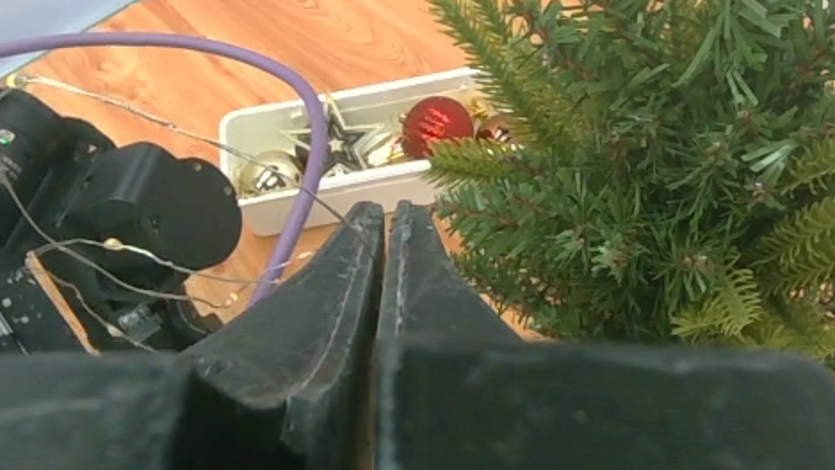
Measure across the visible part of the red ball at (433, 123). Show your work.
Actual size ≈ 5.6 cm
Opposite edges: (403, 137), (466, 109)
Size in pixels = sqrt((466 - 403)^2 + (137 - 109)^2) = 69 px
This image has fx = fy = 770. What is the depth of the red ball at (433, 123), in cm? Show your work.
Depth = focal length * actual size / size in pixels = 770 * 5.6 / 69 = 62.5 cm
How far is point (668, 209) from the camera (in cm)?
24.7
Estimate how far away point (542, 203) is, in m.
0.267
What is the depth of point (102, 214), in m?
0.356
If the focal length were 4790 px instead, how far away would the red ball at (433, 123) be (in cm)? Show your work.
Depth = focal length * actual size / size in pixels = 4790 * 5.6 / 69 = 388.8 cm
